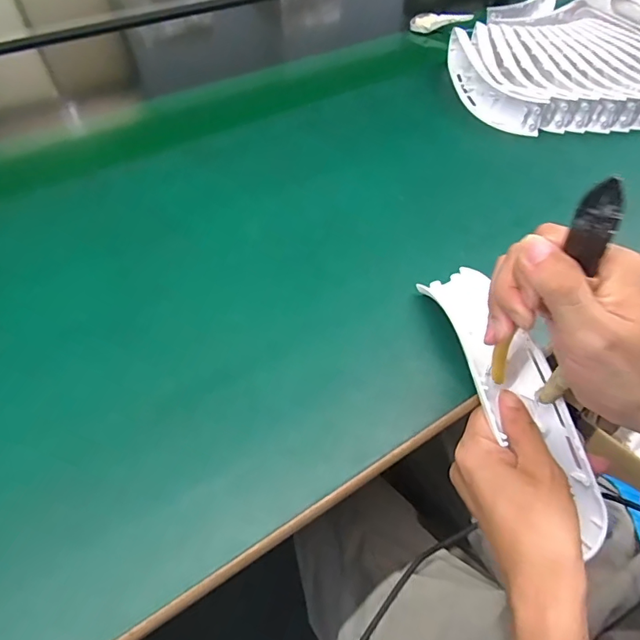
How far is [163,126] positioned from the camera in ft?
3.560

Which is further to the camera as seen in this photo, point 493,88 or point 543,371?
point 493,88

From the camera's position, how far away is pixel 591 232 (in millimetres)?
200

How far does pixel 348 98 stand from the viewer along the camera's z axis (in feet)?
1.752

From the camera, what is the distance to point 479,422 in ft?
0.975

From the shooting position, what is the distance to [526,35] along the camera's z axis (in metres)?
0.529

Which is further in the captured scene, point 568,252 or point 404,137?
point 404,137

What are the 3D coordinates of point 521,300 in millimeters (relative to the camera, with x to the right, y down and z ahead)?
(107, -11, 237)

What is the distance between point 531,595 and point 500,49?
1.796ft

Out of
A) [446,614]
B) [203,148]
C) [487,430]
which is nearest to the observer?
[487,430]

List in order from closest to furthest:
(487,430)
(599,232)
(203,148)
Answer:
1. (599,232)
2. (487,430)
3. (203,148)

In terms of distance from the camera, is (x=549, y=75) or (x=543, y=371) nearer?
(x=543, y=371)

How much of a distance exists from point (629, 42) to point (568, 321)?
1.735ft

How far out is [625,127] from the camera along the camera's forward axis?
485 millimetres

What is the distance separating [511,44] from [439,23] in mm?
203

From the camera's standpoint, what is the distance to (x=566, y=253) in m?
0.214

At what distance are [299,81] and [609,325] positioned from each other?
103.3 centimetres

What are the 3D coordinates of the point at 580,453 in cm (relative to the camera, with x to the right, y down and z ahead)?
(16.5, 8.2, 29.3)

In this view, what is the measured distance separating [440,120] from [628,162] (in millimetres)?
220

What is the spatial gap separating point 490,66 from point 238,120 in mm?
783

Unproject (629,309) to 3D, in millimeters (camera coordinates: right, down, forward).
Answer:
(146, -6, 209)

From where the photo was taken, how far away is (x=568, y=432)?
29.9 centimetres

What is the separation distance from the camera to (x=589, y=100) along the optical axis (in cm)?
45.4
